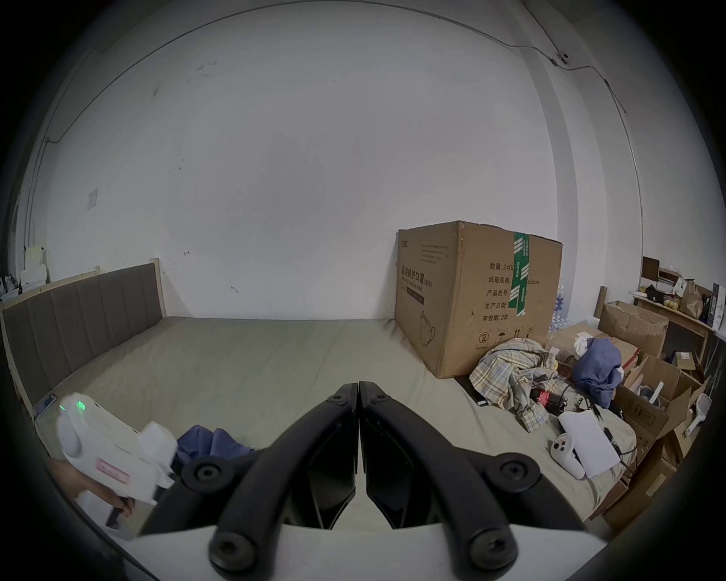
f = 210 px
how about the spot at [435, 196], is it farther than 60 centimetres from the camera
yes
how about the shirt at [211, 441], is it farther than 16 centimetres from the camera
yes
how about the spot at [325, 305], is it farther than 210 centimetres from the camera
no
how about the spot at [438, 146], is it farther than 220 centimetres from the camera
no
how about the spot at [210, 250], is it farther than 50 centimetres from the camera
yes
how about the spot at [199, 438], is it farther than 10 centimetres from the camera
yes
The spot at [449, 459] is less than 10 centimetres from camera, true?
yes
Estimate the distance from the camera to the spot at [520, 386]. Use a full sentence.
The image puts the spot at [520, 386] at a depth of 44.8 centimetres.
